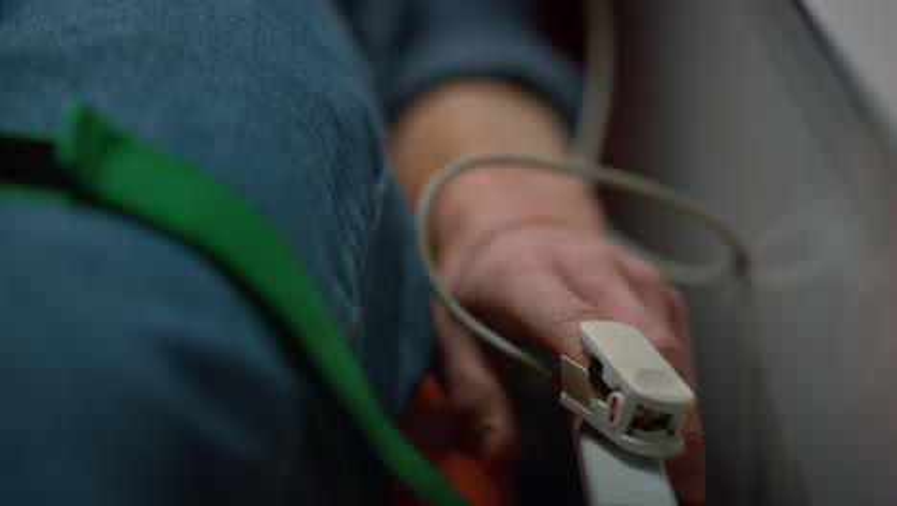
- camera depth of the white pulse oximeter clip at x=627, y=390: 14.6 in
